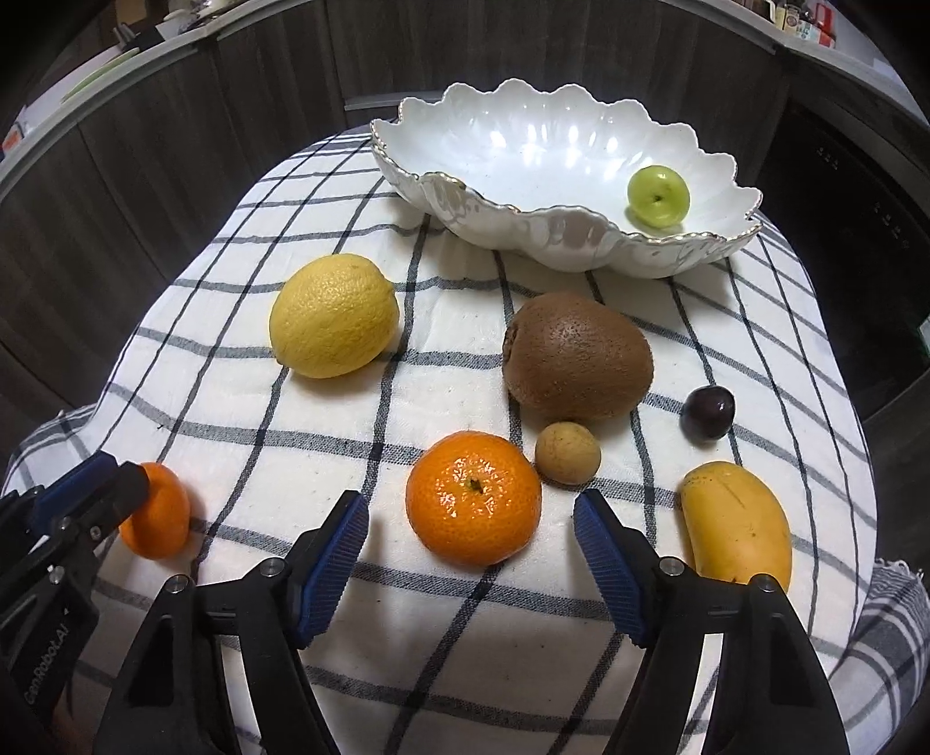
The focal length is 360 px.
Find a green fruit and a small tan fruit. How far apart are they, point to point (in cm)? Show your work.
Green fruit: at (657, 194), depth ~ 19.4 cm
Small tan fruit: at (567, 453), depth ~ 12.9 cm
Difference in the image plane ~ 18.8 cm
Depth difference = 19.4 - 12.9 = 6.5 cm
Distance = sqrt(difference in the image plane**2 + depth difference**2) = sqrt(18.8**2 + 6.5**2) = 19.9 cm
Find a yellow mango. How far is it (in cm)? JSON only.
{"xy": [736, 523], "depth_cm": 10.4}
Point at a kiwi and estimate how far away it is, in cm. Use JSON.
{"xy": [579, 357], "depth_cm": 12.5}
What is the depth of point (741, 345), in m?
0.18
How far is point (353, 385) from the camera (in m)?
0.17
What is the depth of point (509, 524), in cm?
10.7
